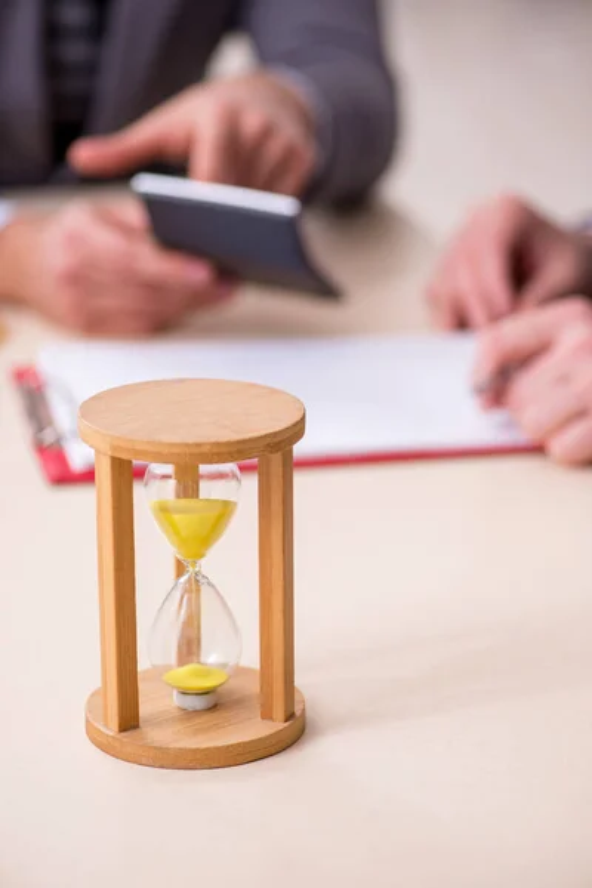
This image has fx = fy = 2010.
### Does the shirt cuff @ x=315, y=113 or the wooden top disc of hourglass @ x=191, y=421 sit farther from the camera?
the shirt cuff

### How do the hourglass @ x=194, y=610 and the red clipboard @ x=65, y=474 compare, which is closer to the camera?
the hourglass

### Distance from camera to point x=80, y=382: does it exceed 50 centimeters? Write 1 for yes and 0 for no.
1

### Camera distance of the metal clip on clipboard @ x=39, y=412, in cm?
112.3 centimeters

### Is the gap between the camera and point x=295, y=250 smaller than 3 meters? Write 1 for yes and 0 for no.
1

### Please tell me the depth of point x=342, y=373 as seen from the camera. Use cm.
121.0 centimeters

